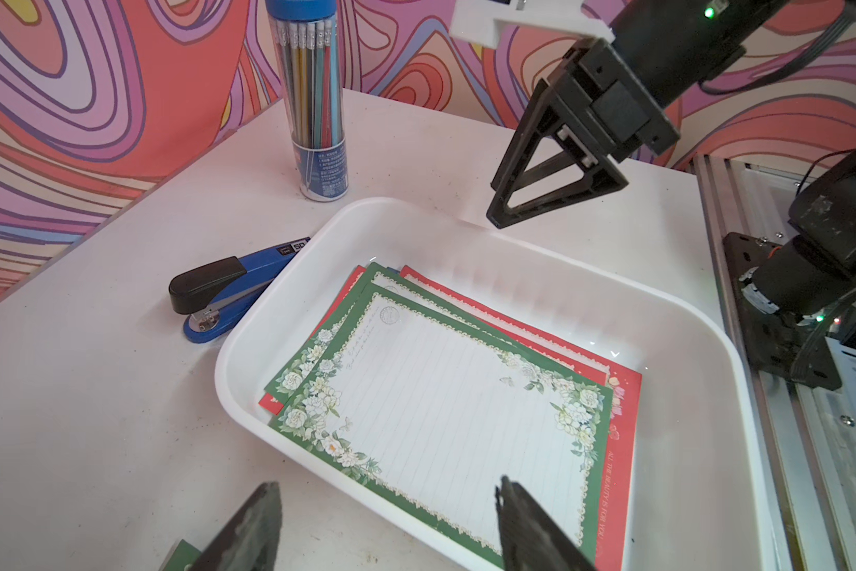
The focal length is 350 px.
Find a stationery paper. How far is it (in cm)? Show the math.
Location: (428, 405)
Opposite edges: (318, 362), (599, 497)
Size in the image = sqrt((599 - 318)**2 + (497 - 362)**2) = 312 px
Actual size ~ 25.0 cm
Depth = focal length * actual size / size in the image = 350 * 25.0 / 312 = 28.0 cm
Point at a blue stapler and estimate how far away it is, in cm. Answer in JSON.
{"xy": [213, 293], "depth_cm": 32.0}
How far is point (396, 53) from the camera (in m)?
0.669
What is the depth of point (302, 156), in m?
0.440
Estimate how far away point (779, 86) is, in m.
0.486
